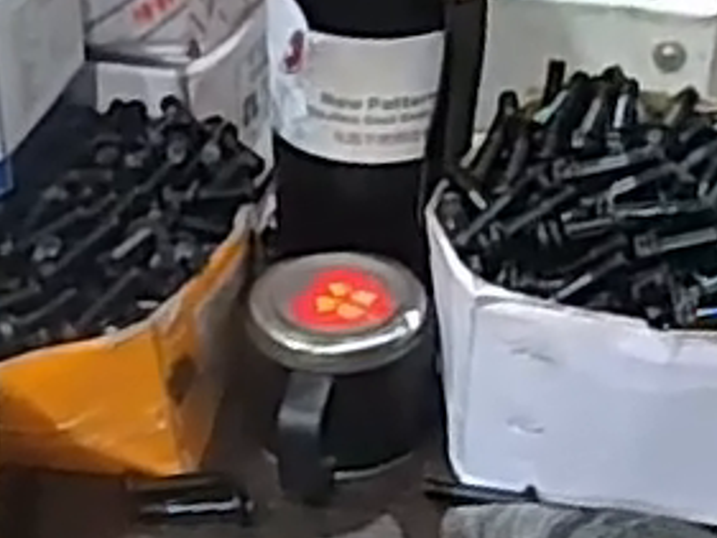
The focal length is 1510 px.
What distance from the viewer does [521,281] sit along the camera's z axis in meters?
0.494

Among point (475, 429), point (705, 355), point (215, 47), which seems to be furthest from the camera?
point (215, 47)

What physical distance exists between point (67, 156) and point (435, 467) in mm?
170

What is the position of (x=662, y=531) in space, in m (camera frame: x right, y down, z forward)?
(0.078, 0.068, 0.390)

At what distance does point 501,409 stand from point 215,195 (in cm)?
13.0

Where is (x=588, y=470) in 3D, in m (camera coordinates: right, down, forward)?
(0.075, 0.066, 0.496)

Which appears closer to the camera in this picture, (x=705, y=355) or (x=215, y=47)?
(x=705, y=355)

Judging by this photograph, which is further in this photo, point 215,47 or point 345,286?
point 215,47

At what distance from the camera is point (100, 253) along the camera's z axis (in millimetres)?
508

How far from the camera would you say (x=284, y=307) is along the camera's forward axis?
1.701 ft

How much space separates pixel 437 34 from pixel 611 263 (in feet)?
0.339

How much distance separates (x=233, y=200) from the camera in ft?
1.777

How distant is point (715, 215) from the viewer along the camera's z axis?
508mm

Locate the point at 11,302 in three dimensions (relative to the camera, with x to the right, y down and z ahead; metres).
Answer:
(-0.112, 0.011, 0.487)

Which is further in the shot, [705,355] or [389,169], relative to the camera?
[389,169]

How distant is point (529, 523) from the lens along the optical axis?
412mm

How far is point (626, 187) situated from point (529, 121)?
0.050m

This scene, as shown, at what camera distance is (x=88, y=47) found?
0.585 m

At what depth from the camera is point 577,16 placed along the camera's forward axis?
69.7cm

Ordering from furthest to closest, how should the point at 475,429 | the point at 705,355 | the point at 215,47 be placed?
the point at 215,47, the point at 475,429, the point at 705,355

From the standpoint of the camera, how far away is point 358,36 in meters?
0.526

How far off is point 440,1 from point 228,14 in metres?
0.125

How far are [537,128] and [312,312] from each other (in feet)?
0.352
